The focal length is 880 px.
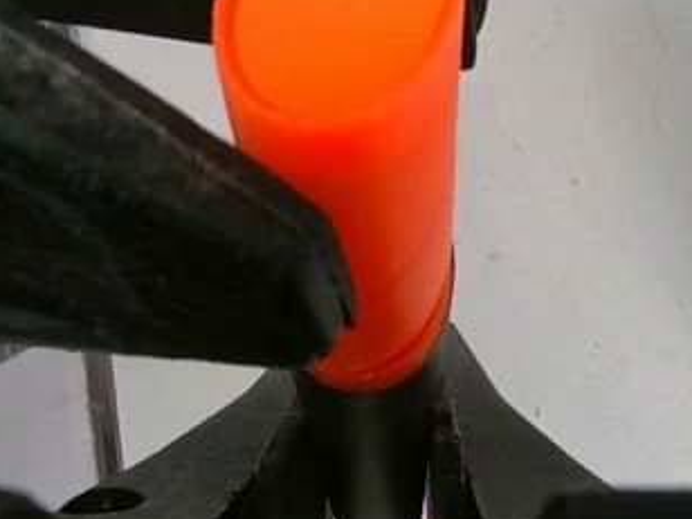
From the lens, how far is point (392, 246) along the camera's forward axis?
0.263ft

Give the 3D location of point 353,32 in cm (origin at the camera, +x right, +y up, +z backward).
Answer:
(0.1, 1.7, -6.7)

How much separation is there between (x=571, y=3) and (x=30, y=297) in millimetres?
353

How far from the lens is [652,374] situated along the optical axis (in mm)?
320

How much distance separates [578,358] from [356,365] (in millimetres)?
259

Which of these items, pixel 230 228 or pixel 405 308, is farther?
pixel 405 308

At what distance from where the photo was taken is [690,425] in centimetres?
30.8

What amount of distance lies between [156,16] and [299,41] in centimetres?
3.9

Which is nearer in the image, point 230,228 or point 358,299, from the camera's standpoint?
point 230,228

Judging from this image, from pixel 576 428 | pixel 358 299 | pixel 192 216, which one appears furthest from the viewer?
pixel 576 428

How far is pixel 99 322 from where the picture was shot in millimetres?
75

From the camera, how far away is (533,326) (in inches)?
13.71

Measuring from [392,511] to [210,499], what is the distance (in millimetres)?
56

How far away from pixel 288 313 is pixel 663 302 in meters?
0.286

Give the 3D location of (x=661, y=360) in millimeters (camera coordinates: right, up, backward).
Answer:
(118, -38, -320)

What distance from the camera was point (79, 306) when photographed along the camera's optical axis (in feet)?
0.243

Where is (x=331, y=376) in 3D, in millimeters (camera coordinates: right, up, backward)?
(-1, -13, -98)

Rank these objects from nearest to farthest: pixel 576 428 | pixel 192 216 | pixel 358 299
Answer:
pixel 192 216 → pixel 358 299 → pixel 576 428

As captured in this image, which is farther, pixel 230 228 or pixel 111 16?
pixel 111 16

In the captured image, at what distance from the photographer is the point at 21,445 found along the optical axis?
0.463 m

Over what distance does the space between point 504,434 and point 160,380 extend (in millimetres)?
360

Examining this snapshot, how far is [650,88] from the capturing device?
1.156 ft

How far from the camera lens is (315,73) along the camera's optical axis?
0.218 ft
